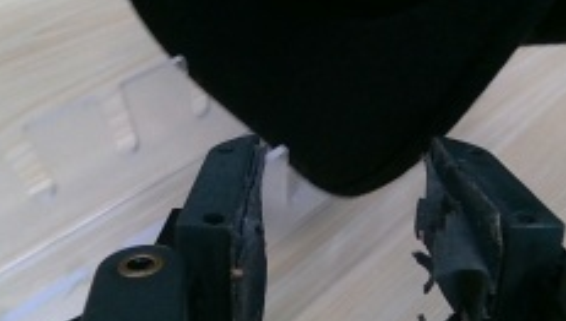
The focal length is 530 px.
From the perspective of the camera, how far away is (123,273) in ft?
0.23

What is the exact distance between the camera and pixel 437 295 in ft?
0.77

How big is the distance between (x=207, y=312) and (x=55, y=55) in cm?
28.2

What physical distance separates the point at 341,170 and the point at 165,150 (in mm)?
93

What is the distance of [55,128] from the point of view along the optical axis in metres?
0.20

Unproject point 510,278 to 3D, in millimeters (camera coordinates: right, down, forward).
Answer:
(33, 17, 76)

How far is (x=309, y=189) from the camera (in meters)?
0.24

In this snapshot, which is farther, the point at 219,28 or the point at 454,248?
the point at 219,28

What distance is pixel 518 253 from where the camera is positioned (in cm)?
7.4

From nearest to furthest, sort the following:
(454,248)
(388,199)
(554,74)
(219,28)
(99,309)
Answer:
(99,309), (454,248), (219,28), (388,199), (554,74)

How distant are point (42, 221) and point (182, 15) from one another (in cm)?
10.3

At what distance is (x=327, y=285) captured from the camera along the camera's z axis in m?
0.24

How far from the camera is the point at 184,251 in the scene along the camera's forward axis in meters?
0.08

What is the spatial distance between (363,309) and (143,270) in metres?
0.17

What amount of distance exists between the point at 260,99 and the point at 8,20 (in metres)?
0.22

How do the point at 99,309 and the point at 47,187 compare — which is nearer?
the point at 99,309

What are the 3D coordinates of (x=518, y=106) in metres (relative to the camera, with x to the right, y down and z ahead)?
(0.145, -0.033, 0.321)

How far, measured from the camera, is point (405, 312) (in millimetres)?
231

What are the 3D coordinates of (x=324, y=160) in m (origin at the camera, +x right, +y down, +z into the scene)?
(0.016, 0.000, 0.195)

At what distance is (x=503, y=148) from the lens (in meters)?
0.30

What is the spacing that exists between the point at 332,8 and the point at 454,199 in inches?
3.59

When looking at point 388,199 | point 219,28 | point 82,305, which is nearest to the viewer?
point 219,28

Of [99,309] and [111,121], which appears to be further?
[111,121]
